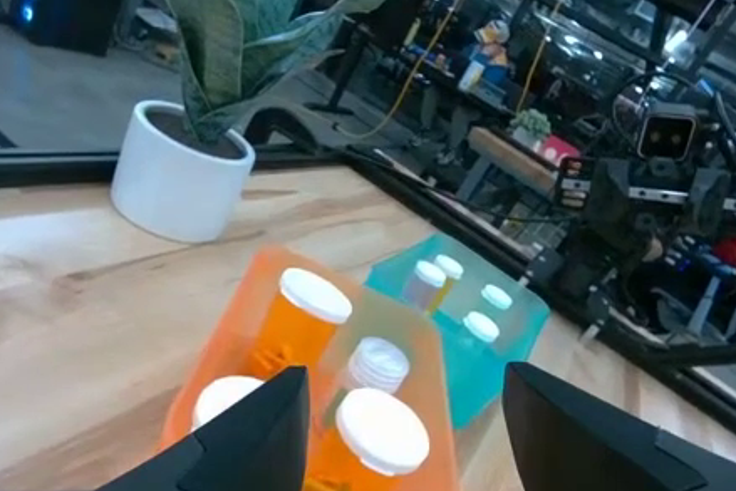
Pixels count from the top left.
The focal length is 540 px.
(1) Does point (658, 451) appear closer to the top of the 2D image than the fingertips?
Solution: no
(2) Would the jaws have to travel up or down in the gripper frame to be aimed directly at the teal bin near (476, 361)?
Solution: down
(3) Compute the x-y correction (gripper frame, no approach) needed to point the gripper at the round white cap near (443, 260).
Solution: 0.071 m right / 0.087 m down
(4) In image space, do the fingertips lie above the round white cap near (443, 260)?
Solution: no
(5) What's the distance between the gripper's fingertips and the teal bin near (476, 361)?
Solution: approx. 0.293 m
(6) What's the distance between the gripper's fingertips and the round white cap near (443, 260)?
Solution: approx. 0.400 m
